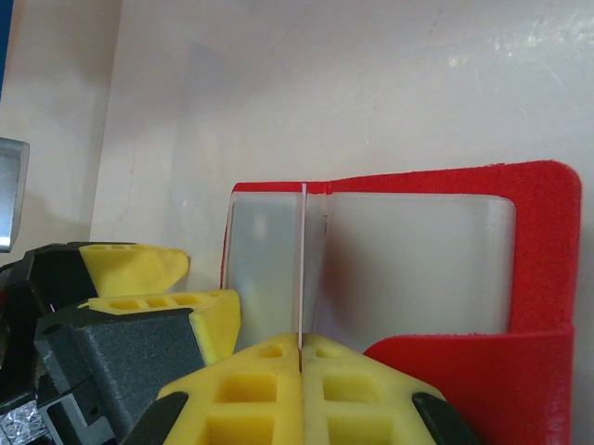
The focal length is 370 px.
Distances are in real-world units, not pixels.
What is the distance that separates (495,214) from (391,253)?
0.094ft

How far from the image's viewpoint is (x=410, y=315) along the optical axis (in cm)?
9.5

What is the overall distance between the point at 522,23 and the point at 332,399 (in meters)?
0.102

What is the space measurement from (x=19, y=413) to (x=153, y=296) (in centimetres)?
5.5

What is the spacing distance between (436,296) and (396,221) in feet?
0.075

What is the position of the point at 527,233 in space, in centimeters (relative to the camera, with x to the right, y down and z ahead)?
(5.0, 0.2, 7.7)

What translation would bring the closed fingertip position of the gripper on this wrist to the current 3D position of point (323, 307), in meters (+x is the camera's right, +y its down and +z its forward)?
(0.008, -0.005, 0.028)

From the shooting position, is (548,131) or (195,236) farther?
(195,236)

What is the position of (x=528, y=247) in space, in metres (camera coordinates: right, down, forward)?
(0.050, 0.005, 0.077)

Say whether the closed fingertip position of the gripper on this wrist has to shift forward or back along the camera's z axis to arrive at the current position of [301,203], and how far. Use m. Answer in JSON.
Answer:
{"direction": "forward", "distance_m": 0.037}

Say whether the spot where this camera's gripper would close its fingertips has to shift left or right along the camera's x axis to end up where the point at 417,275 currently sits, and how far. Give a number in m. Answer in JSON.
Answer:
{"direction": "right", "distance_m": 0.030}

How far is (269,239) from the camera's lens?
143mm

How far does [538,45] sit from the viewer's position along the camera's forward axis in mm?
89

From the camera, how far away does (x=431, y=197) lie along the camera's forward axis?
0.310ft

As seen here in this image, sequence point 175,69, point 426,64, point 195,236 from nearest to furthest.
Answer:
point 426,64 → point 195,236 → point 175,69

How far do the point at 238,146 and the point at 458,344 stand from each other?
0.541 ft

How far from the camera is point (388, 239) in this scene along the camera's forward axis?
0.338 ft

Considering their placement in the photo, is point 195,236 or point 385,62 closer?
point 385,62

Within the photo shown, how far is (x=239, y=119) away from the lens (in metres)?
0.208

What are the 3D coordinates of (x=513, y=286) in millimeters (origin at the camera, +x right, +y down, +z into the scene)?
(48, 14, 79)

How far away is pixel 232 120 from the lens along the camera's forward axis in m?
0.215

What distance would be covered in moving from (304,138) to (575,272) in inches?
4.38

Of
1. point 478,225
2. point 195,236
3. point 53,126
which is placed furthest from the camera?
point 53,126

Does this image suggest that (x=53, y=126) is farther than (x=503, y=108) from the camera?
Yes

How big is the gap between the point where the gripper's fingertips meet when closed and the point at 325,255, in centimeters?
3.8

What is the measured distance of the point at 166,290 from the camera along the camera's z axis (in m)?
0.250

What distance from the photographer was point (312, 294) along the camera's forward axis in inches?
4.92
